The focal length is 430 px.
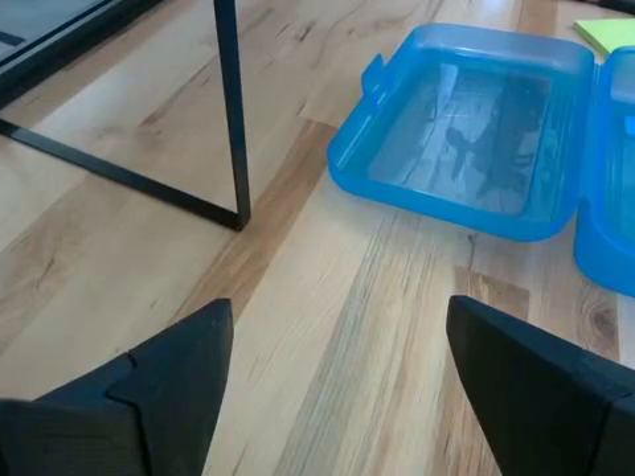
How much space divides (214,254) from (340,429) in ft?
0.352

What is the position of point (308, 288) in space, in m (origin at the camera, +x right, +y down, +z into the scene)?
(-0.005, 0.026, 0.217)

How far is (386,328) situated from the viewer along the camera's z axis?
0.207 m

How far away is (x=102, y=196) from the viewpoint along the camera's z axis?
244 mm

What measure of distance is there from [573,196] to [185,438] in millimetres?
244

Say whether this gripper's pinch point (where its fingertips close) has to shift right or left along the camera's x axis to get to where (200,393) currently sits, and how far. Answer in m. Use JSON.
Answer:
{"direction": "left", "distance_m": 0.028}

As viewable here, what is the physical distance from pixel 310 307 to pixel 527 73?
0.287 meters

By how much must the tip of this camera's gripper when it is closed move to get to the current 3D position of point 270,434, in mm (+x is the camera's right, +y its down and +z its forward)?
(-25, 60, 63)

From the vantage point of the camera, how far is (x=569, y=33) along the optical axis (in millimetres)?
419

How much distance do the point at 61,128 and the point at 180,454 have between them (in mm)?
277

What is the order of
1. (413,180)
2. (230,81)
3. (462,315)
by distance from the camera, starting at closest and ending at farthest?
(462,315) < (230,81) < (413,180)

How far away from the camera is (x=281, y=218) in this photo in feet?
0.805

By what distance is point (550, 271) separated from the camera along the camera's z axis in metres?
0.237

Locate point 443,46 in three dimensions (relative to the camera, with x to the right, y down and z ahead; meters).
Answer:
(0.108, -0.165, 0.373)

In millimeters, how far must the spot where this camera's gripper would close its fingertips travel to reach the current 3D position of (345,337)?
97

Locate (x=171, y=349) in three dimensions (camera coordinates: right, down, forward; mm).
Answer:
(-26, 20, 74)

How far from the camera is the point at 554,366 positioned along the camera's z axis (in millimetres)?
70

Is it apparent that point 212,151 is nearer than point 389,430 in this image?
No

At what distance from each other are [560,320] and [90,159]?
283 mm

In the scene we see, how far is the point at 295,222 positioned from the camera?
24.4 cm

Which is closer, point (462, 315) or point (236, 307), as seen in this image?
point (462, 315)

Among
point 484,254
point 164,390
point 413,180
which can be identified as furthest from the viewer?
point 413,180

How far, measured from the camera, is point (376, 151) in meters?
0.288

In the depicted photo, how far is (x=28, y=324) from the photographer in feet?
0.629

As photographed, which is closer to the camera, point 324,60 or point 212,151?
point 212,151

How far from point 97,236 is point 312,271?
0.389 feet

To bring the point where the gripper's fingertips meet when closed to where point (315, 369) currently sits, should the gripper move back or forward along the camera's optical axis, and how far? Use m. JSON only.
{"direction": "forward", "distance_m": 0.082}
